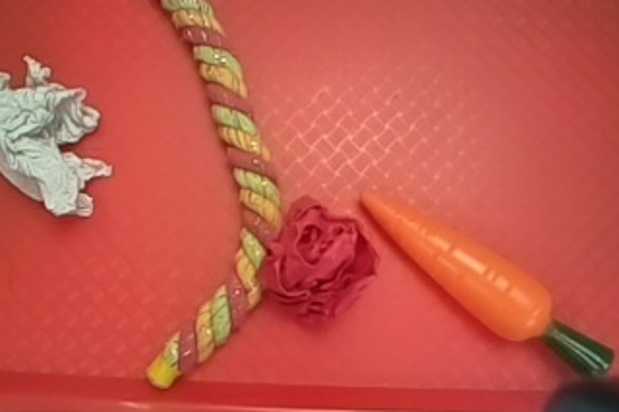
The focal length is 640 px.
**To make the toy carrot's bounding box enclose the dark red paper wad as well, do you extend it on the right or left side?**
left

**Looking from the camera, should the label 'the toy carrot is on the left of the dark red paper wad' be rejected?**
yes

